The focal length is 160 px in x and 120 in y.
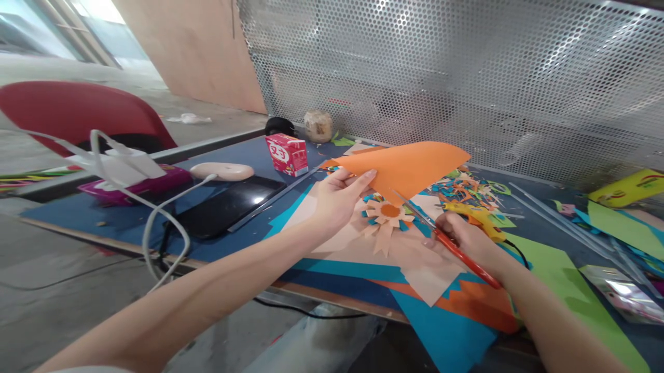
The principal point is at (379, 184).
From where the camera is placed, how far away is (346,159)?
8.81 inches

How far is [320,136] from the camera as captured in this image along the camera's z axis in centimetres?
54.7

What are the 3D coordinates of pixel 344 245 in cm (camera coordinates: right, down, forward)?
(-5.5, 12.5, 25.5)

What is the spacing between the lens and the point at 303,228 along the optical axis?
0.189 metres

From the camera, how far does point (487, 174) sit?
0.604 m

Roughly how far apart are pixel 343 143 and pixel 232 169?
35.2 centimetres

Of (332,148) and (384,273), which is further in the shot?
(332,148)

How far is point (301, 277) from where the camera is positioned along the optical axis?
213mm

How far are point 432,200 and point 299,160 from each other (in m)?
0.329

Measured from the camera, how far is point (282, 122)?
49.2cm

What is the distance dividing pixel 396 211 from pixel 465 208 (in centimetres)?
16.4

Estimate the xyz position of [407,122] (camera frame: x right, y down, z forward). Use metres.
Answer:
(0.183, -0.525, 1.058)

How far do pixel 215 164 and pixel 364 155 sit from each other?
1.089ft

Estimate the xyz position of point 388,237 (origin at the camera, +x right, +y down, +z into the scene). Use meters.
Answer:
(0.016, 0.120, 0.282)

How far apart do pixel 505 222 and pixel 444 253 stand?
11.44 inches

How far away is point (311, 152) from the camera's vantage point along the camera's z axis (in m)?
0.499

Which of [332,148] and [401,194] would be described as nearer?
[401,194]

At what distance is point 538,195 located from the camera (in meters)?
0.545

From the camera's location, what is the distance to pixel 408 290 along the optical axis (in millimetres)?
219

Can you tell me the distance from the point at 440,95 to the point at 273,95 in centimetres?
122.3
